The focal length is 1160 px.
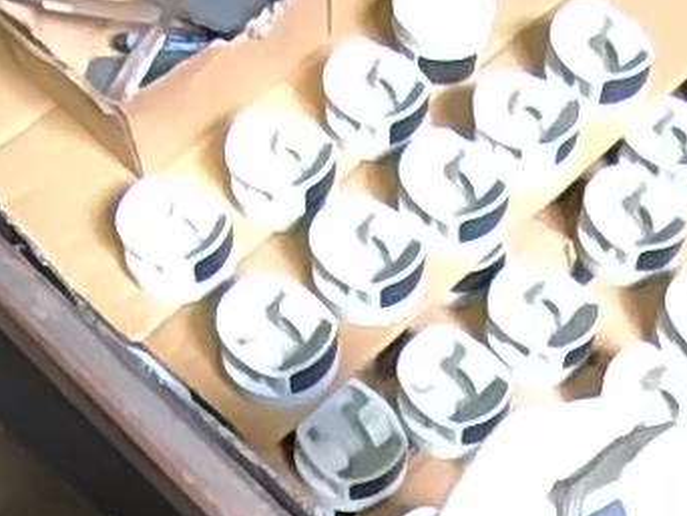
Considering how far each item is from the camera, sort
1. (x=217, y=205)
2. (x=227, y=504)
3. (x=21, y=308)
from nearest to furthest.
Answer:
(x=227, y=504), (x=21, y=308), (x=217, y=205)

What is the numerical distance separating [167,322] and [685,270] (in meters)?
0.37

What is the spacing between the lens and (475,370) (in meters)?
0.79

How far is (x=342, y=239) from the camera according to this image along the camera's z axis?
0.78m

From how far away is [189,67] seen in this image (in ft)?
2.63

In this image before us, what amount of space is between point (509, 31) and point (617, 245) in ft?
0.71

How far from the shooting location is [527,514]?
365mm

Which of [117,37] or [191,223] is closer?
[191,223]

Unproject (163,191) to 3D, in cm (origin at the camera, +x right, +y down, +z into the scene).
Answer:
(-12.8, -4.7, 81.9)

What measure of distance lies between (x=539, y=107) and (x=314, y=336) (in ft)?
0.82

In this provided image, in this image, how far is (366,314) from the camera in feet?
2.51

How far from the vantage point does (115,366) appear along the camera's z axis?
0.44 metres

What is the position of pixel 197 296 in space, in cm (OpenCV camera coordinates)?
(-10.0, 2.6, 79.2)

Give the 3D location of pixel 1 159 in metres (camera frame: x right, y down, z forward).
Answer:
(-0.261, -0.075, 0.877)

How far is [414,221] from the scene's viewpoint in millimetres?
788

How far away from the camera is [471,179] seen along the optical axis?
2.661 feet

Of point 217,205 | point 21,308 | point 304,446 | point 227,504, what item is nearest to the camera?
point 227,504

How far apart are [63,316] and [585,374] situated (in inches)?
17.66

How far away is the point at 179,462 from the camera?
1.370 feet

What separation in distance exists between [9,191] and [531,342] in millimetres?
397

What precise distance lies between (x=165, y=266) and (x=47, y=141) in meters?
0.17

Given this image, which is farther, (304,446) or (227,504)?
(304,446)

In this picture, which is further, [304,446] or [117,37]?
[117,37]
